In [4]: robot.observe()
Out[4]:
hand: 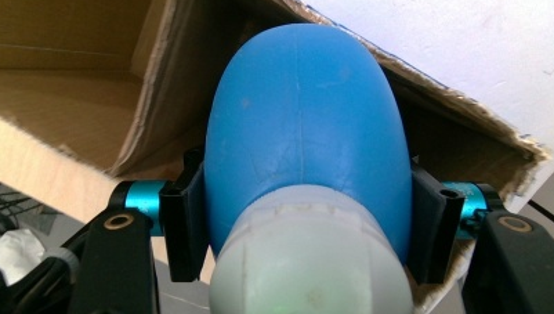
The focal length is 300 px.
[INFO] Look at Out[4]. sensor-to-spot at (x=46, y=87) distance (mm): 171
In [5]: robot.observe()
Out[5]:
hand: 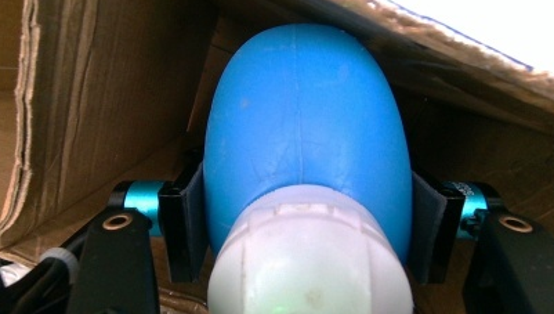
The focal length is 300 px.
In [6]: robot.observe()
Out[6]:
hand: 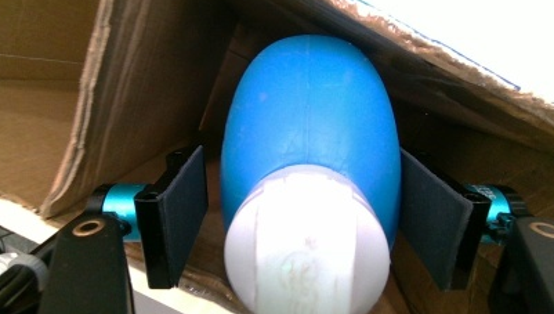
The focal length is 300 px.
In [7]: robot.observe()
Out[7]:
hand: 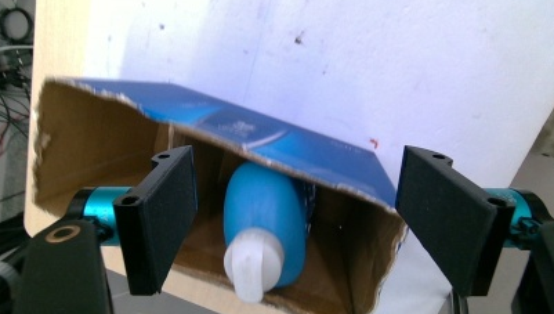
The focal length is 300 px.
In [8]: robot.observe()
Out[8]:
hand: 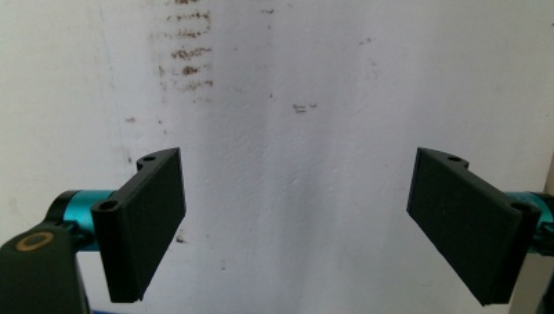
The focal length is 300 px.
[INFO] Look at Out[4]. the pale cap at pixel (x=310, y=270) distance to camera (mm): 52
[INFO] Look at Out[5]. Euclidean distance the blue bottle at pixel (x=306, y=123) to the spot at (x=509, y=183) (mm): 95
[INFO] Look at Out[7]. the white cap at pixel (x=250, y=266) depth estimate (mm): 159
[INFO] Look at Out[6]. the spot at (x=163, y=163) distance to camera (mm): 173
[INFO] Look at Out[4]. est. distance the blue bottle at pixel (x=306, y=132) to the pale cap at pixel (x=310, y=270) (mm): 38
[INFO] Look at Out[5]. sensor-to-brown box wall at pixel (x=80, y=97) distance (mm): 90
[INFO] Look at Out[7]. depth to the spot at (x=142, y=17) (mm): 336
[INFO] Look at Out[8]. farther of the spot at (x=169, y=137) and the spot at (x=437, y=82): spot at (x=169, y=137)
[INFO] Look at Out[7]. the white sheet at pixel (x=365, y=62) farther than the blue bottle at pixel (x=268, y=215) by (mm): 128
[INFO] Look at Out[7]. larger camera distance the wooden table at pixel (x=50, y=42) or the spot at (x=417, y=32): wooden table at pixel (x=50, y=42)
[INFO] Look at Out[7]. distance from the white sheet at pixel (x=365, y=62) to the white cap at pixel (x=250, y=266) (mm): 242
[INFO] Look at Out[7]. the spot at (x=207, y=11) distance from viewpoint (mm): 324
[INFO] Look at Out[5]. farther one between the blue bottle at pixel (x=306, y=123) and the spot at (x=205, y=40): spot at (x=205, y=40)
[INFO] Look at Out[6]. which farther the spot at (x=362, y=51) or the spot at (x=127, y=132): spot at (x=127, y=132)
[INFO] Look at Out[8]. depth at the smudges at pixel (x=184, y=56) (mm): 204
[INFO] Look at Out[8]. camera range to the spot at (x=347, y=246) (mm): 229
